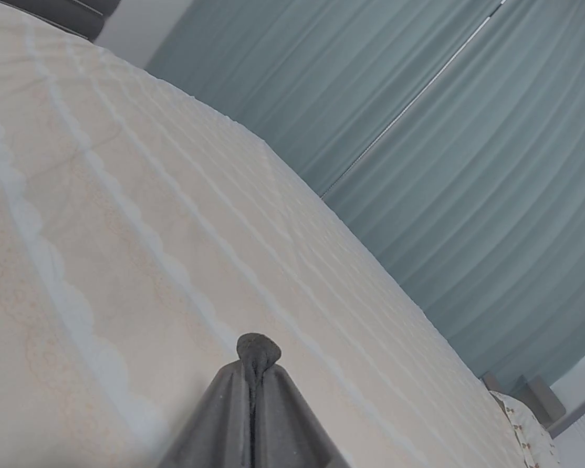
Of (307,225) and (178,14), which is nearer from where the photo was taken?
(307,225)

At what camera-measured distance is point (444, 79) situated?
46.13 inches

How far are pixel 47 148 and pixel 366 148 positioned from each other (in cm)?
135.0

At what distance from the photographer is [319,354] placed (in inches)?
8.85

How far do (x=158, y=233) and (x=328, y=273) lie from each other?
0.29 m

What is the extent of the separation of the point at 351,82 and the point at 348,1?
0.52 metres

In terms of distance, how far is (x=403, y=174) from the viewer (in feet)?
4.21

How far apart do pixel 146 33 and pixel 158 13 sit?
0.543ft

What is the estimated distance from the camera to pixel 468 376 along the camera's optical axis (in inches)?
31.60

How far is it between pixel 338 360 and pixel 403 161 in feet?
4.07

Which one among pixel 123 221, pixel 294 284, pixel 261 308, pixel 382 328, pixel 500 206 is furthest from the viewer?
pixel 500 206

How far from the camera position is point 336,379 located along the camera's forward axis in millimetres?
215

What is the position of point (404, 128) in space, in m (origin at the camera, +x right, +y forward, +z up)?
(0.560, 1.259, 0.506)

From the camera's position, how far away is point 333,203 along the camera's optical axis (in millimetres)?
1394

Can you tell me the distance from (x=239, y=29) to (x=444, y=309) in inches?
77.93

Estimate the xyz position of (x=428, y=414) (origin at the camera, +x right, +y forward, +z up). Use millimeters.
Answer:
(186, 309, -237)

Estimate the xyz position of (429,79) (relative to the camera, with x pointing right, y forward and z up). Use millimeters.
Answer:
(702, 1191, 753)

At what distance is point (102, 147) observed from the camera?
0.19 meters

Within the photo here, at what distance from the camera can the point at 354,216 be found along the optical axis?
4.490 feet

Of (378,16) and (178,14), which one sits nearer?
(378,16)

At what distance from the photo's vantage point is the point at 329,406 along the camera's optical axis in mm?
181

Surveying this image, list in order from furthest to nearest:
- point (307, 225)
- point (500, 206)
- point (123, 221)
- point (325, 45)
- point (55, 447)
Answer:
point (325, 45), point (500, 206), point (307, 225), point (123, 221), point (55, 447)

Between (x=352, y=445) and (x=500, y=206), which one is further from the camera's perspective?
(x=500, y=206)
